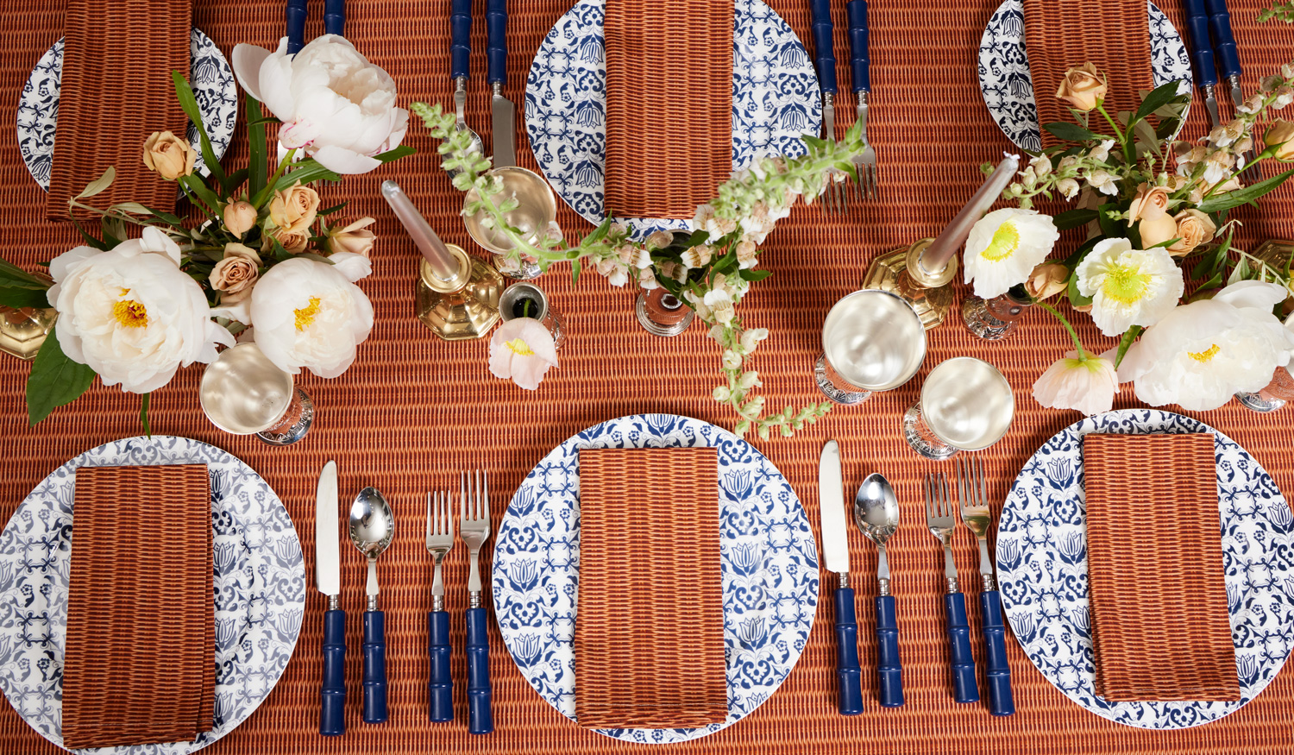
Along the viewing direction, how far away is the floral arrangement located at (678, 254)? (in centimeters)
66.0
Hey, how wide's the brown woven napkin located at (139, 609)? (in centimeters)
12.1
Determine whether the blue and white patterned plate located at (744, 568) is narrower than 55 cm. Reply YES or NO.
YES
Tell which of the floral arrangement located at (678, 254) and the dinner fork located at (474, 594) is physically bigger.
floral arrangement
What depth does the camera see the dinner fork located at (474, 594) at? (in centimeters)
76.9
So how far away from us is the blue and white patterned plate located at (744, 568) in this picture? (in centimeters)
77.7
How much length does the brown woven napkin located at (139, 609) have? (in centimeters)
23.1
